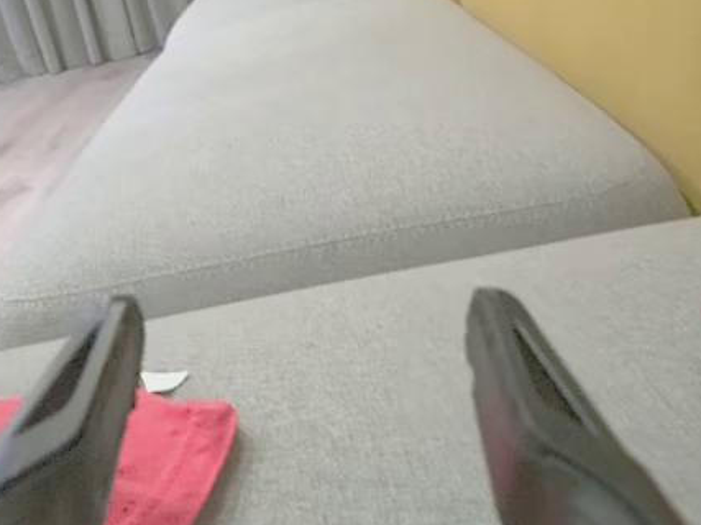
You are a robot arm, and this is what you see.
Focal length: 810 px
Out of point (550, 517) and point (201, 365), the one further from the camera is point (201, 365).
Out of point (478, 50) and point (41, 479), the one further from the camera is point (478, 50).
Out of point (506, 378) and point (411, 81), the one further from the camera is point (411, 81).
